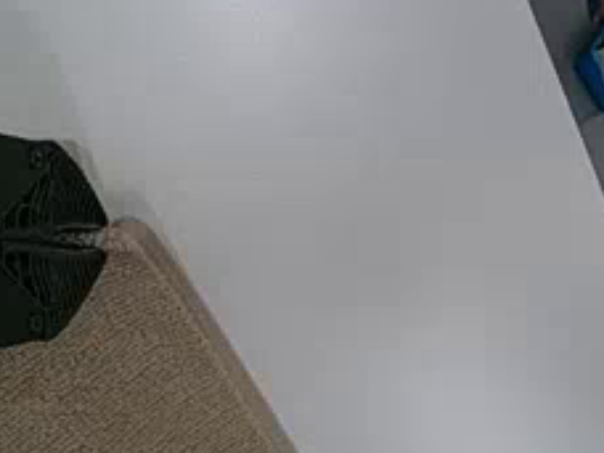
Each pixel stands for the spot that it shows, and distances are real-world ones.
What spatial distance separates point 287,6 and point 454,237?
0.406 ft

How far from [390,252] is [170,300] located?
0.097 m

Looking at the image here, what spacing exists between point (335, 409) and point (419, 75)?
0.150 m

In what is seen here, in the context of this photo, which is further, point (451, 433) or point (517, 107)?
point (517, 107)

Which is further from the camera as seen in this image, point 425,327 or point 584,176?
point 584,176

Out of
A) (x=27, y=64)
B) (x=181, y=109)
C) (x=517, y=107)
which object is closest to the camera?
(x=27, y=64)

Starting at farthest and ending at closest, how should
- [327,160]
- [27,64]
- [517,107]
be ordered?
[517,107]
[327,160]
[27,64]

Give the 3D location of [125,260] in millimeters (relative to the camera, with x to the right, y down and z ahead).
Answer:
(-61, 12, 195)

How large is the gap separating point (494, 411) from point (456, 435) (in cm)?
2.4

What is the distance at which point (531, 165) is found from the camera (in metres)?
0.290

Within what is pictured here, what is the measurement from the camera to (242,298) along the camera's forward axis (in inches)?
8.36

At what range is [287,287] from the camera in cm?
22.2

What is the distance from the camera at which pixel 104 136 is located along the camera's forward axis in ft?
0.636

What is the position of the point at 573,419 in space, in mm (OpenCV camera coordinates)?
(137, 98, 290)

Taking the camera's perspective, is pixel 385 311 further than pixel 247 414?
Yes

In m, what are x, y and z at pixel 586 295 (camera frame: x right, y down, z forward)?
(0.148, 0.036, 0.302)

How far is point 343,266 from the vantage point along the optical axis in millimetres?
234

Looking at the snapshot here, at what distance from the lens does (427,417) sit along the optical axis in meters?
0.248

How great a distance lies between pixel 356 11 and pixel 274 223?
0.101 m

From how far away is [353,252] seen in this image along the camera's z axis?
9.34 inches

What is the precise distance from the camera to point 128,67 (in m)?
0.200

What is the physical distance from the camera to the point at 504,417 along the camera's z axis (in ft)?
0.882

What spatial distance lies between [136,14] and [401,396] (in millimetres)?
183
